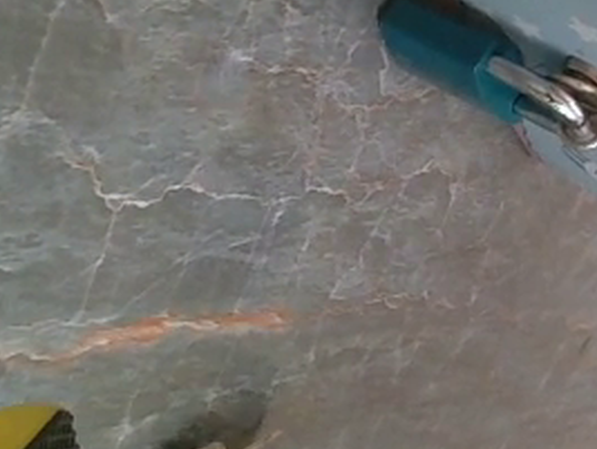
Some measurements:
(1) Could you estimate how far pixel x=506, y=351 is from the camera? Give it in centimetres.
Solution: 29 centimetres
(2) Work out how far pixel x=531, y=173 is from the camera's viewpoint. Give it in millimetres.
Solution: 239 millimetres
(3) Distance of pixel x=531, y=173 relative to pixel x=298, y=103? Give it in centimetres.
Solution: 10 centimetres
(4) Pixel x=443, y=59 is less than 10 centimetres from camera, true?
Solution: No
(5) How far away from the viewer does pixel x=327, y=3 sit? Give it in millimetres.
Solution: 157 millimetres
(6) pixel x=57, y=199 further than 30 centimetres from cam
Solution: No
